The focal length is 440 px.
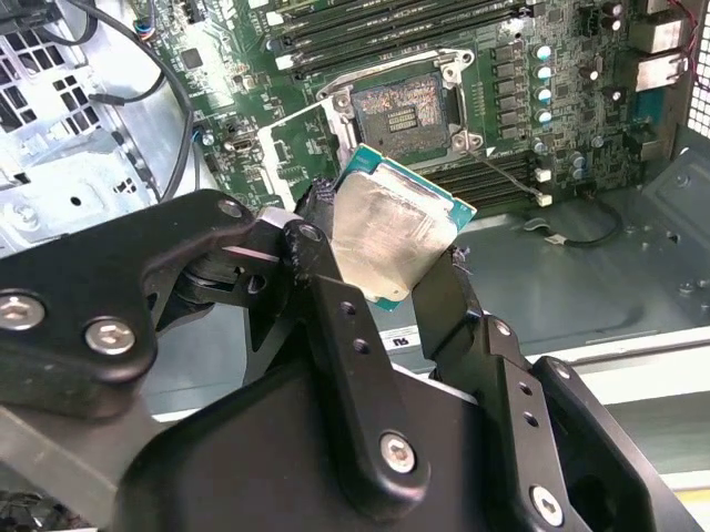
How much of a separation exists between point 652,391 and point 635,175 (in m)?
0.166

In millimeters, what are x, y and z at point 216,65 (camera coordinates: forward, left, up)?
(281, 87, 127)

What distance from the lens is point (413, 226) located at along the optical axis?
0.144 metres

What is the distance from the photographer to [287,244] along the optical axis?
0.354 feet

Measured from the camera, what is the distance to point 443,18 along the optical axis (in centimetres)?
26.1

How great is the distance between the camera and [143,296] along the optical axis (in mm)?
70

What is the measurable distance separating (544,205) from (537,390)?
247 mm

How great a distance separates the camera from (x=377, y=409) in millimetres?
67

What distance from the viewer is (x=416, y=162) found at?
1.030 feet

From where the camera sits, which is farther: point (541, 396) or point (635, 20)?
point (635, 20)

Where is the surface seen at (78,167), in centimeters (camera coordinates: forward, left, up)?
(23.6, 14.8, 5.2)

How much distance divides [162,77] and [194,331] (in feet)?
0.582

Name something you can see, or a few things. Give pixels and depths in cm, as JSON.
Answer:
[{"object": "cpu", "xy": [394, 237], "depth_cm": 14.7}]

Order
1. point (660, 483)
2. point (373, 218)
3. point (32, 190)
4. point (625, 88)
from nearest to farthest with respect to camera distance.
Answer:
point (660, 483) → point (373, 218) → point (32, 190) → point (625, 88)

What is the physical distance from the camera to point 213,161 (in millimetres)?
316

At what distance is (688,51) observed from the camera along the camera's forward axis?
0.795 ft

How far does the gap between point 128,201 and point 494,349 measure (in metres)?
0.221

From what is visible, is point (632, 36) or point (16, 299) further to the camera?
point (632, 36)
